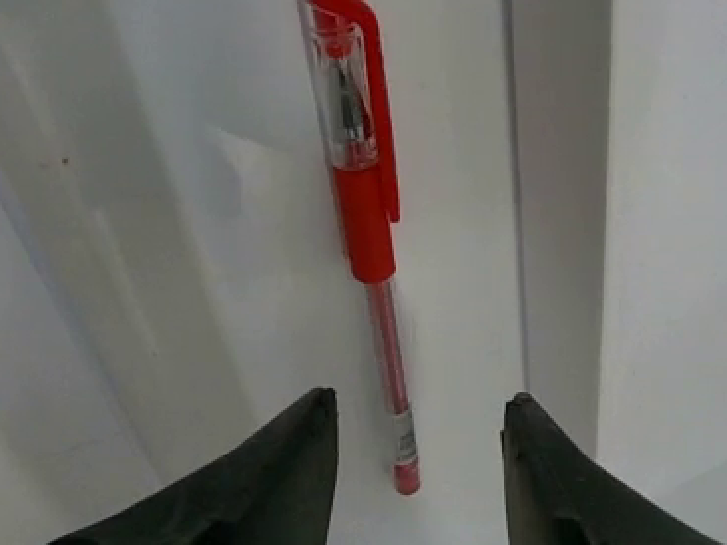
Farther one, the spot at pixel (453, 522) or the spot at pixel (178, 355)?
The spot at pixel (453, 522)

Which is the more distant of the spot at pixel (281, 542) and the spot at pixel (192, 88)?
The spot at pixel (192, 88)

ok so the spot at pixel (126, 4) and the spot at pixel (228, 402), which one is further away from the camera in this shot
The spot at pixel (228, 402)

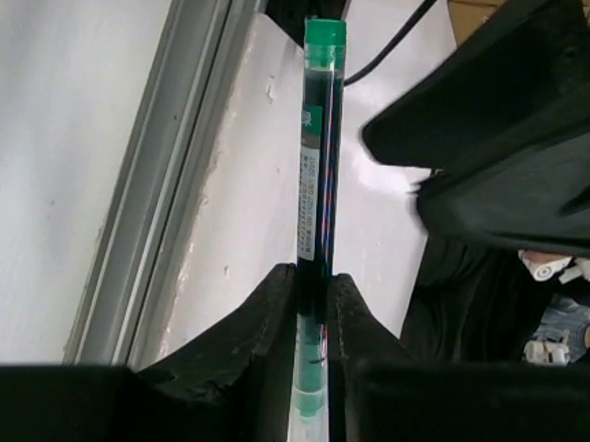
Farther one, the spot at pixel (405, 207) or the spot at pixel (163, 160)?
The spot at pixel (405, 207)

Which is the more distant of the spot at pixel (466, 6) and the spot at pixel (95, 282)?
The spot at pixel (466, 6)

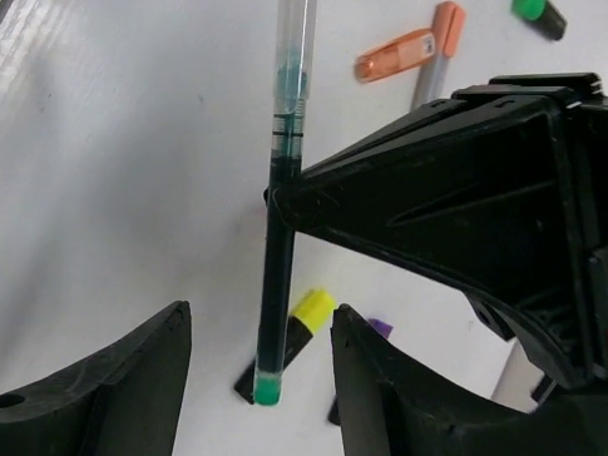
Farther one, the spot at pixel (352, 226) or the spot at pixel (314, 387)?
The spot at pixel (314, 387)

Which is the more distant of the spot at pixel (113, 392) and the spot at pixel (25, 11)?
The spot at pixel (25, 11)

